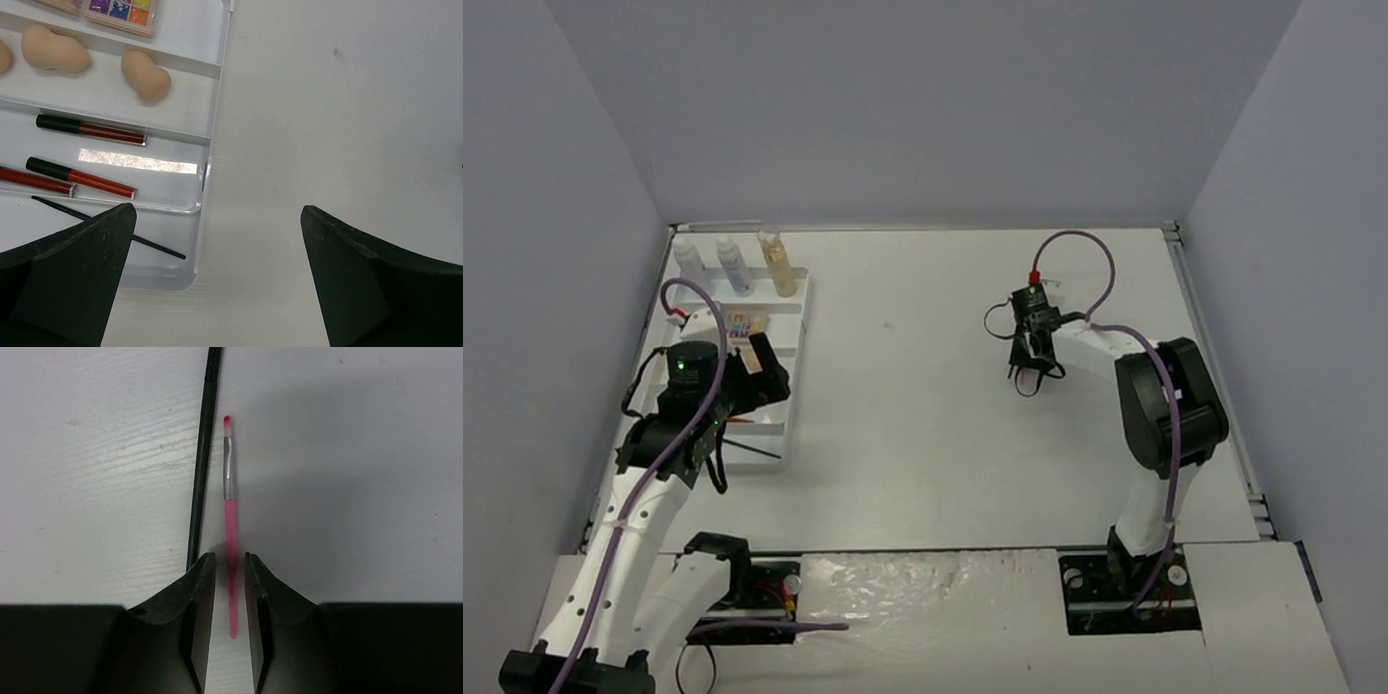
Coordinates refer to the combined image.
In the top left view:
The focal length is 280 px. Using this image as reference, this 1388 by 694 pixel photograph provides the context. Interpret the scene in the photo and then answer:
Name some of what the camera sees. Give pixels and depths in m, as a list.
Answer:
- thin black brush (159, 247): 0.298 m
- counter (326, 108): 0.368 m
- palette (120, 13): 0.287 m

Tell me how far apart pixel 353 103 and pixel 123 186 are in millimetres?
311

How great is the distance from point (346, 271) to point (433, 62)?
1.547ft

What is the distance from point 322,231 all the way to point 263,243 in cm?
22.1

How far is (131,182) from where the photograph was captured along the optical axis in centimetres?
29.7

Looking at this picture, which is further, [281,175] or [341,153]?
[341,153]

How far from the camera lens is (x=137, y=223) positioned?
0.296 meters

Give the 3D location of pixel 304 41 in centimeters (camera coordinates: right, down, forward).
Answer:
(9.9, -17.8, 36.7)

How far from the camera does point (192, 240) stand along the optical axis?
0.310 metres

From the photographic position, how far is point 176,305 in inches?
11.94

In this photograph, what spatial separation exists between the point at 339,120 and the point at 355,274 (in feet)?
1.053

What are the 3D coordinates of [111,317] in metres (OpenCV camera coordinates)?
(-0.120, 0.143, 0.286)

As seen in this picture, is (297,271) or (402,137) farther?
(402,137)

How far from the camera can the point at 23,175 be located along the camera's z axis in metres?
0.262

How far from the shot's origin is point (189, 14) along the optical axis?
32.4 centimetres

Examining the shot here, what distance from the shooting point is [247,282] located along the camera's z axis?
325mm

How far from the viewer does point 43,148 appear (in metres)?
0.278

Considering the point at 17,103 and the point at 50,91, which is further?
the point at 50,91
